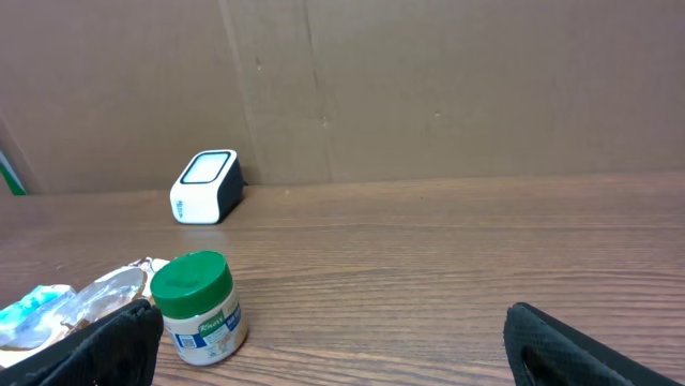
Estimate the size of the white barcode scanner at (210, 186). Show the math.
True span ≈ 11.5 cm
Opposite edges: (172, 186), (242, 186)
Span in the image = 242 − 172 = 70 px
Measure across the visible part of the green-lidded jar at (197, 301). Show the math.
True span ≈ 10.0 cm
Opposite edges: (180, 256), (220, 359)
Span in the image = √((220 − 180)² + (359 − 256)²) = 110 px
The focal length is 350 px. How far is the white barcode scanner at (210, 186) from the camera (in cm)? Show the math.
Distance = focal length × true span / span in the image = 350 × 11.5 / 70 = 57.5 cm
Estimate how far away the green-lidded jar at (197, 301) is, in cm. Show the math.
Distance = focal length × true span / span in the image = 350 × 10.0 / 110 = 31.8 cm
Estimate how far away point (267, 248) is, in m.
0.486
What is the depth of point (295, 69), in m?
0.592
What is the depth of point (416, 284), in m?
0.378
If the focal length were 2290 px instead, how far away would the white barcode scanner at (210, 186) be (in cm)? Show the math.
Distance = focal length × true span / span in the image = 2290 × 11.5 / 70 = 376.2 cm
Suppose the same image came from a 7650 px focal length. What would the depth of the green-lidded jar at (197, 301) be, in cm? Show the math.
Distance = focal length × true span / span in the image = 7650 × 10.0 / 110 = 695.5 cm
